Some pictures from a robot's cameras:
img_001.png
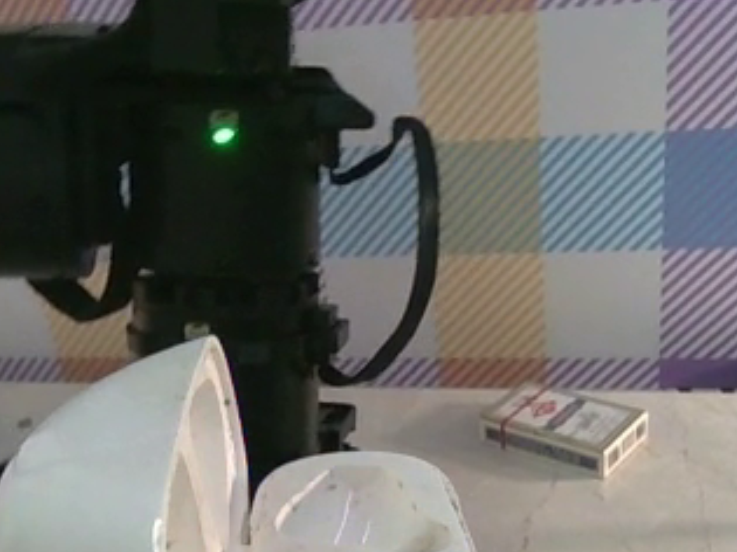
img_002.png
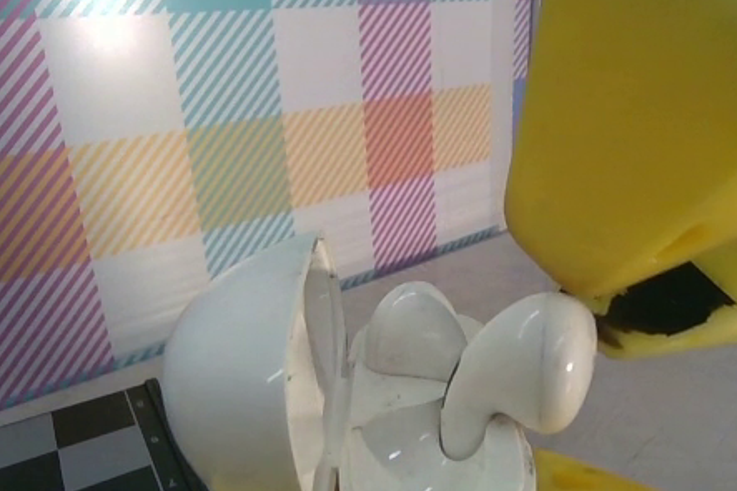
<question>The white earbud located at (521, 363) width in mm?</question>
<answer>17</answer>
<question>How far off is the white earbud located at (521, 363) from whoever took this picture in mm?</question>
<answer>66</answer>
